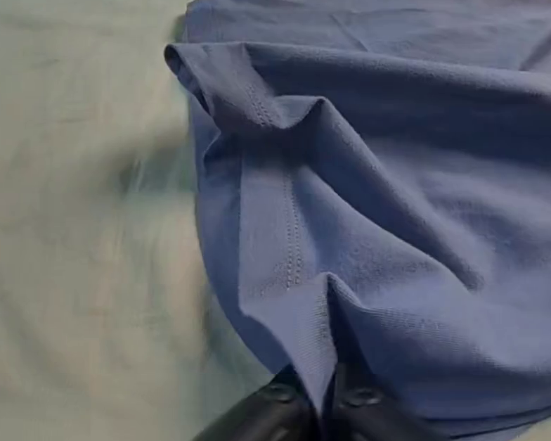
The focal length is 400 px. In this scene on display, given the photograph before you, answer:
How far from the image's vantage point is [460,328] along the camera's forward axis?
0.102m

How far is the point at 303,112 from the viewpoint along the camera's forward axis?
138 mm

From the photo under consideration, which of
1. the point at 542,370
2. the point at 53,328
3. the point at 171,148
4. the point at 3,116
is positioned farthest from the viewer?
the point at 3,116

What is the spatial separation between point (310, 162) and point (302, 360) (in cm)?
7.3

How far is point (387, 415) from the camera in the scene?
0.246 feet

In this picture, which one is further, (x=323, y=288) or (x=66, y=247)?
(x=66, y=247)

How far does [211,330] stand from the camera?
0.122 m

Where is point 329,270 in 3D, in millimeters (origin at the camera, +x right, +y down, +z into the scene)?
(16, 15, 118)

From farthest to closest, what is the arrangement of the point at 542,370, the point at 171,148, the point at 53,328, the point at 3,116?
the point at 3,116 → the point at 171,148 → the point at 53,328 → the point at 542,370

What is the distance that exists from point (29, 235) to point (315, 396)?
5.00 inches

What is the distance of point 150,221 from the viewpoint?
0.480 ft

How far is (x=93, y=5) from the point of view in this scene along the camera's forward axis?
0.845ft

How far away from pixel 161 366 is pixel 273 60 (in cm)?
11.6

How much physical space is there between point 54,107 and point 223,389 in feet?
0.553

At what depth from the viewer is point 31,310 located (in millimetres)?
127

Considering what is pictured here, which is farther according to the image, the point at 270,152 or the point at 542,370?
the point at 270,152

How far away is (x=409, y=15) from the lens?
0.214 metres

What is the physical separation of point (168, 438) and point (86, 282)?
61 mm

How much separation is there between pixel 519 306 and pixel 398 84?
0.092m

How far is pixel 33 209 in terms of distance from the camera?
0.153 meters

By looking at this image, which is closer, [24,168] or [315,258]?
[315,258]

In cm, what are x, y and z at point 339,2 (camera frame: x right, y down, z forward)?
(3.6, -13.7, 22.4)

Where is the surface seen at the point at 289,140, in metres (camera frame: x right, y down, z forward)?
(0.005, -0.029, 0.142)
